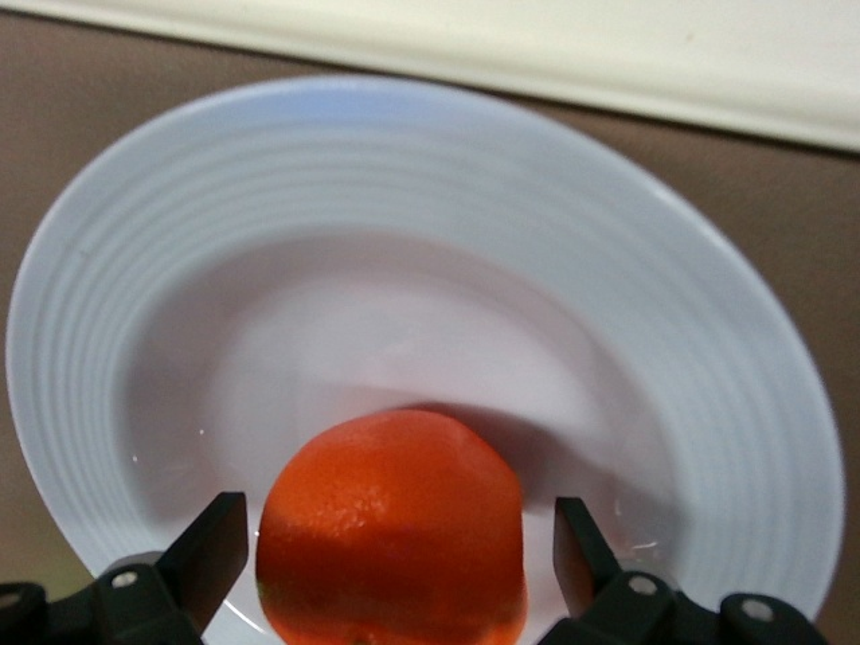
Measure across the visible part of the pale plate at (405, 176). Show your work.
Real size ≈ 18.8 cm
Edges: (15, 289), (833, 423)
Size in the image = √((833 - 15)² + (423 - 289)²) = 829 px
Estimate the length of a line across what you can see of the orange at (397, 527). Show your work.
Real size ≈ 6.4 cm
Edges: (260, 527), (522, 527)
Size in the image = 522 - 260 = 262 px
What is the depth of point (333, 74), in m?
0.12
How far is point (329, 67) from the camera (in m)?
0.12
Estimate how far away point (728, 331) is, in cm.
10.0
